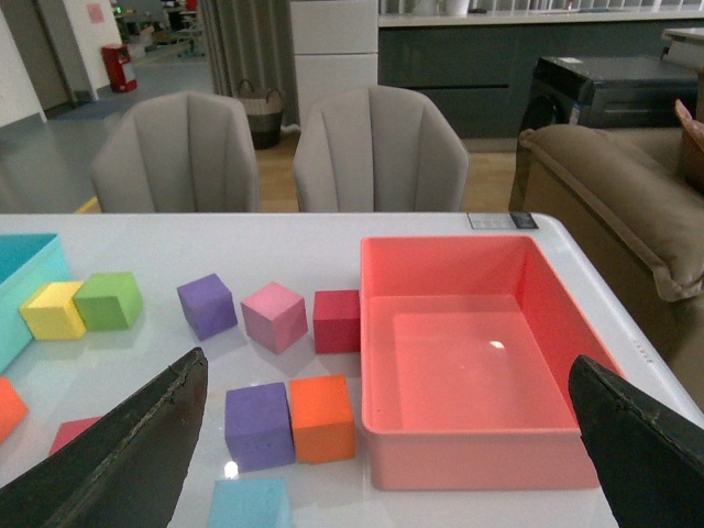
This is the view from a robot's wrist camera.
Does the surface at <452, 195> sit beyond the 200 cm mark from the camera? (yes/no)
No
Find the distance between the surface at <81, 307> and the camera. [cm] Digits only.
60.1
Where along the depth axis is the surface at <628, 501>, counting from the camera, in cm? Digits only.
8.1
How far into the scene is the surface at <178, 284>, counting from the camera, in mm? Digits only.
722
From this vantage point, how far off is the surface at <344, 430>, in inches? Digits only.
16.6
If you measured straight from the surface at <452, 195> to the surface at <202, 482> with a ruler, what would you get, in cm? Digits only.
89.5
